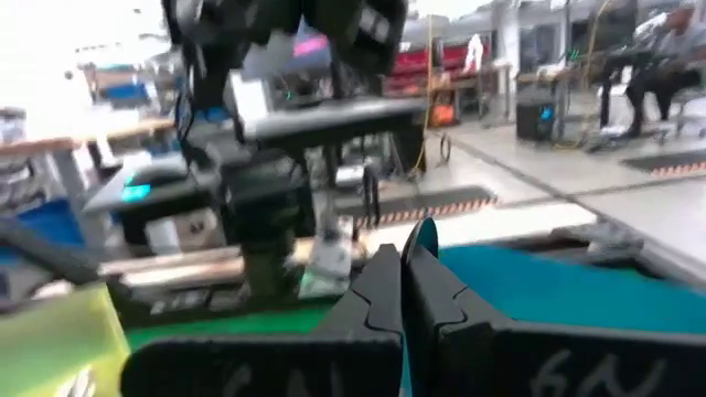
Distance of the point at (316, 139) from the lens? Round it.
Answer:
Depth: 79 cm.
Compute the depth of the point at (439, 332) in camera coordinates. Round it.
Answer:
The point at (439, 332) sits about 6 cm away.
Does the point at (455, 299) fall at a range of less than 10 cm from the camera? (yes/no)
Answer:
Yes
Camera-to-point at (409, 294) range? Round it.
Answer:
8 cm from the camera.
